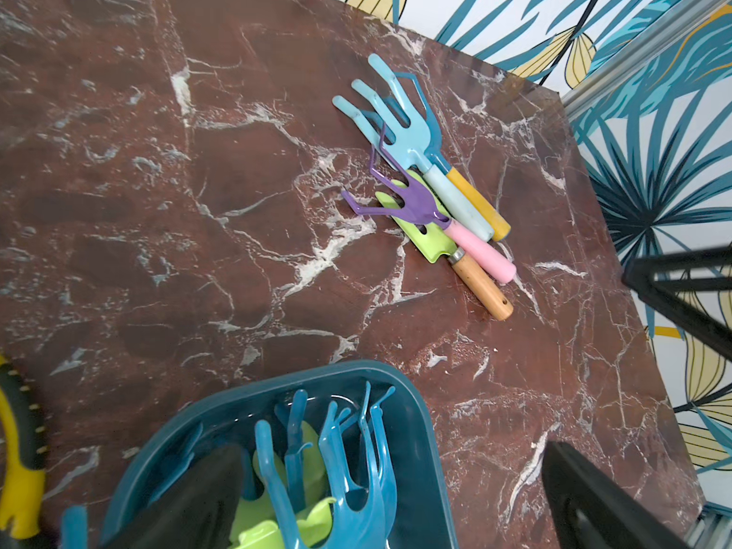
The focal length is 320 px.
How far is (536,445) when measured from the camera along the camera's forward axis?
1.080 feet

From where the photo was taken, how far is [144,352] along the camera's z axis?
20.8cm

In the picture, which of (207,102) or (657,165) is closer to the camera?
(207,102)

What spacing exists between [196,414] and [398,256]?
0.693ft

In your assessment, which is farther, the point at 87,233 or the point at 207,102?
the point at 207,102

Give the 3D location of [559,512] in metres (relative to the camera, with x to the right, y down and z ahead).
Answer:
(0.053, 0.061, 0.083)

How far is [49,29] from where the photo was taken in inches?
9.34

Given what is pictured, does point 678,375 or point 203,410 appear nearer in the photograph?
point 203,410

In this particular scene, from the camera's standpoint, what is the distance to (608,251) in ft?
1.73

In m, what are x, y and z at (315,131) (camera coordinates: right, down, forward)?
(-0.047, -0.130, 0.314)

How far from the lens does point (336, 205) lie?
30.1 cm

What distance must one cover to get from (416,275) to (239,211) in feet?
0.56

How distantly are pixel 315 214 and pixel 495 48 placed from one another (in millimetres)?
425

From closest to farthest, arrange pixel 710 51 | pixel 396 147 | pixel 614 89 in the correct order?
pixel 396 147
pixel 710 51
pixel 614 89

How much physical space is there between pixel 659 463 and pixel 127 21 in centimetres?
76.5

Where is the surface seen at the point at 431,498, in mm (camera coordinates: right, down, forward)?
(42, 134, 199)

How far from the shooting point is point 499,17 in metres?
0.44

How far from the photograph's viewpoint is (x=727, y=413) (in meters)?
0.46

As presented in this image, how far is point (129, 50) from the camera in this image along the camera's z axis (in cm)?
25.7

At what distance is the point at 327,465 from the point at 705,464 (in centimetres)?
69.4

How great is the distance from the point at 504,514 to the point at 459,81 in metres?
0.50

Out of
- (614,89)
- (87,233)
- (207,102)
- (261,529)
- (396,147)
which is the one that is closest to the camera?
(261,529)

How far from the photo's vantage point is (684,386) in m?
0.51
